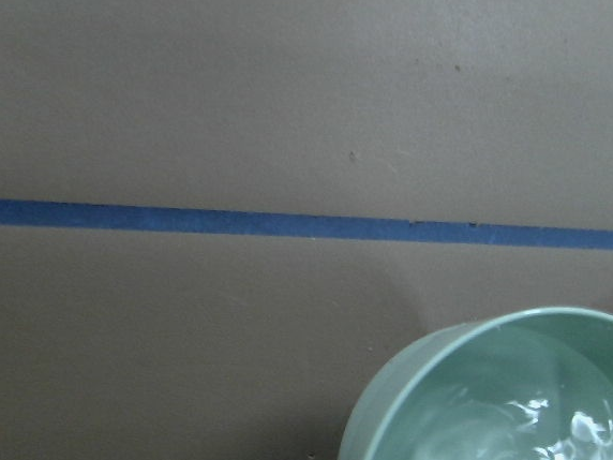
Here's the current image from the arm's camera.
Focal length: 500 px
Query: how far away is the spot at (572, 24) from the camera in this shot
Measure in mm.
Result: Somewhere near 257 mm.
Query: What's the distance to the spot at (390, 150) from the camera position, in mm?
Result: The depth is 226 mm.
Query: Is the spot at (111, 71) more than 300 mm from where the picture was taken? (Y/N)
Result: N
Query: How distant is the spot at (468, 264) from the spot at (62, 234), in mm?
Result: I'd say 173 mm.
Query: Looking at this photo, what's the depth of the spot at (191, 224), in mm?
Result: Maybe 203 mm.
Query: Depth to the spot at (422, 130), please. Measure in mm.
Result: 231 mm, roughly.
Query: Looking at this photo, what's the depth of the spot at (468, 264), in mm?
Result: Its depth is about 229 mm.
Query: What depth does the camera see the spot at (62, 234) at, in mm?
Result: The spot at (62, 234) sits about 191 mm away.
